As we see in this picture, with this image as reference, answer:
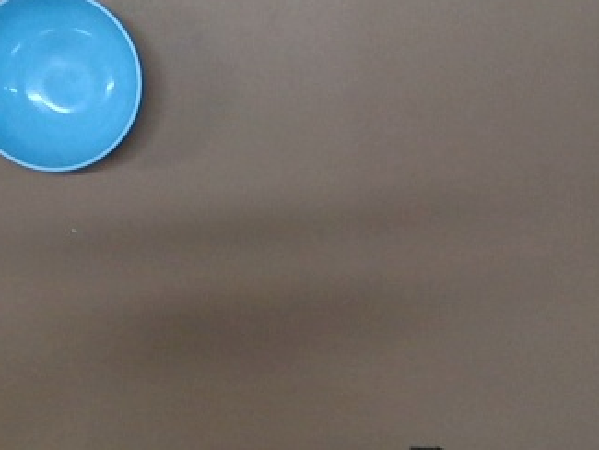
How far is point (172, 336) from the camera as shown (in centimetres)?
61.1

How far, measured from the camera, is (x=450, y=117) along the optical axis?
58.8cm

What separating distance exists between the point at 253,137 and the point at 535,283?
27.0 cm

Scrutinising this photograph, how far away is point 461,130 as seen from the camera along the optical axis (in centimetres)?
59.1

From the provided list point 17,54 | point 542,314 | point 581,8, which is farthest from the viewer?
point 542,314

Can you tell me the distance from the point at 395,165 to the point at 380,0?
13.2 centimetres

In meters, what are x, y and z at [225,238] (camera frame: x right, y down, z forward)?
(-0.062, 0.011, 0.596)

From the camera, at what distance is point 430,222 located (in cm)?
60.6

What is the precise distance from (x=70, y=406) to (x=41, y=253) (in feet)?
0.458

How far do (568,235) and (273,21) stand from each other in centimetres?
30.4

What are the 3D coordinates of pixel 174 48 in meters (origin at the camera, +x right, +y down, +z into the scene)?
(-0.100, -0.141, 0.560)

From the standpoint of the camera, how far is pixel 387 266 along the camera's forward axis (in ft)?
2.007

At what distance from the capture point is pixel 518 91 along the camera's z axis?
0.588 m

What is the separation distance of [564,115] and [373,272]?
202 mm

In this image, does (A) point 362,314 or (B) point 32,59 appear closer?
(B) point 32,59

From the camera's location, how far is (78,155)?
549 millimetres

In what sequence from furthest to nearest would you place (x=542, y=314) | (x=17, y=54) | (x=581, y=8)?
(x=542, y=314) > (x=581, y=8) > (x=17, y=54)

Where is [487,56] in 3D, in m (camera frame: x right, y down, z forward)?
(0.150, -0.136, 0.580)

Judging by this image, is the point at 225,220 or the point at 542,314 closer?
the point at 225,220

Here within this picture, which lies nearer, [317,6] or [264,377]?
[317,6]

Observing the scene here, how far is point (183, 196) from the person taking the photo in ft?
1.921

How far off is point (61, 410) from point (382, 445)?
28.5 cm

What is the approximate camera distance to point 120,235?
0.589 metres
